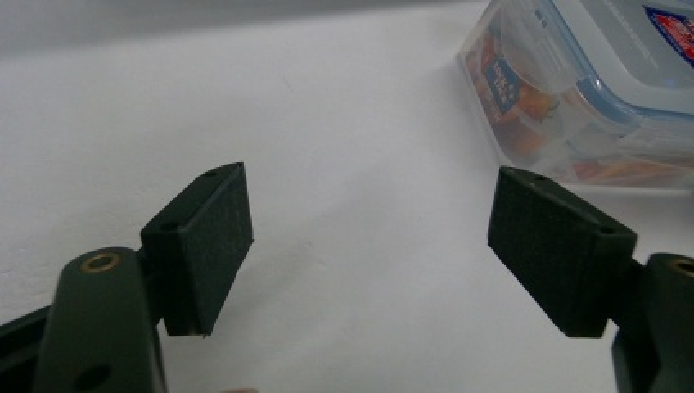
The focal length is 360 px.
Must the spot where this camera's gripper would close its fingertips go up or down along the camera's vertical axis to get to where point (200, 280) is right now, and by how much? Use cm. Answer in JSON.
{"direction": "down", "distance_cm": 2.2}

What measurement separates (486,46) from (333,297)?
18.1 centimetres

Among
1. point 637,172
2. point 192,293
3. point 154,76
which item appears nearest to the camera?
point 192,293

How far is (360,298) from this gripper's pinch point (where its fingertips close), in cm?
5.8

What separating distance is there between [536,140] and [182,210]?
0.181m

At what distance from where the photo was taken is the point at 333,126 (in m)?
0.185

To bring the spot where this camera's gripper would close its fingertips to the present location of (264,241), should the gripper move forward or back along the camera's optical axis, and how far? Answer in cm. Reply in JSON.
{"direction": "forward", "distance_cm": 3.5}

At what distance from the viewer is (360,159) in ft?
0.589

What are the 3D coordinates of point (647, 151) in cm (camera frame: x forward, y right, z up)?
(18.3, 15.6, 2.4)

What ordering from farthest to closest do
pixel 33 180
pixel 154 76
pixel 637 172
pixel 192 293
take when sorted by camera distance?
pixel 637 172
pixel 154 76
pixel 33 180
pixel 192 293

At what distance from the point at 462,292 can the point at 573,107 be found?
101 mm

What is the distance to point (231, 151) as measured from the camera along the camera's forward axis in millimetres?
158

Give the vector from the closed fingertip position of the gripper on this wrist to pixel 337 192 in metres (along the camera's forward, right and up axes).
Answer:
(0.058, -0.009, -0.003)

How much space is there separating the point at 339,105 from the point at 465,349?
13.4cm

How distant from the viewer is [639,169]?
0.688 feet

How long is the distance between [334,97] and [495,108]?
0.099 m

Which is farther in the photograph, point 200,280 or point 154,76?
point 154,76

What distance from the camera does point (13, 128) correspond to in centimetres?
13.3

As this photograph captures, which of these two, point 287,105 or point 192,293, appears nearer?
point 192,293

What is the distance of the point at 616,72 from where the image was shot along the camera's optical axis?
158mm

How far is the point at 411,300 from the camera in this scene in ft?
0.493

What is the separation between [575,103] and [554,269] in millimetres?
116

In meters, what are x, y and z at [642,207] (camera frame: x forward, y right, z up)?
(0.240, 0.201, -0.007)

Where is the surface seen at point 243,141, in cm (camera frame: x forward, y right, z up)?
(16.3, -4.8, 2.5)

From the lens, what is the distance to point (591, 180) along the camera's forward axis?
222mm

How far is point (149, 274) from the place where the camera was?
0.072 m

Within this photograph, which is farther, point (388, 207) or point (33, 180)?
point (388, 207)
